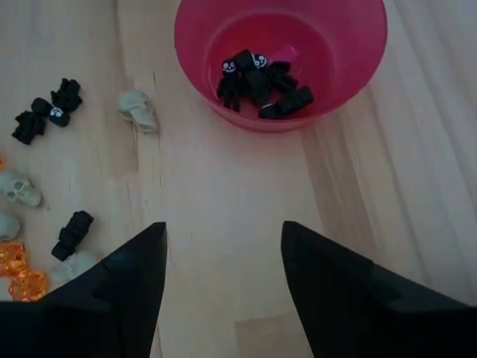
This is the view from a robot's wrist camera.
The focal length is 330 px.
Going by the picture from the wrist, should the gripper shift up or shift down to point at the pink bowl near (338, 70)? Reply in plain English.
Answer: In the wrist camera image, pointing straight at the pink bowl near (338, 70) requires the gripper to move up.
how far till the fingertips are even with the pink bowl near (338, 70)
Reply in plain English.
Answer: The forward distance from the fingertips along the gripper's axis to the pink bowl near (338, 70) is 0.131 m.
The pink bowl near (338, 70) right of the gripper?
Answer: yes
